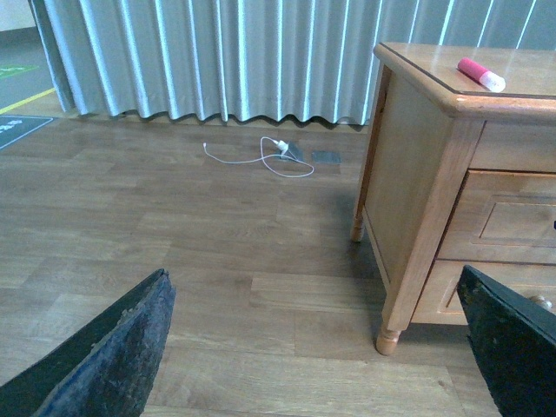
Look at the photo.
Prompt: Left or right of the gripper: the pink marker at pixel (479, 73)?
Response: right

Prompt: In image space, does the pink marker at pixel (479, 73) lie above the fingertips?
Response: yes

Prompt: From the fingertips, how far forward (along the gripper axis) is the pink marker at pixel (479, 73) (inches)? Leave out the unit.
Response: 15

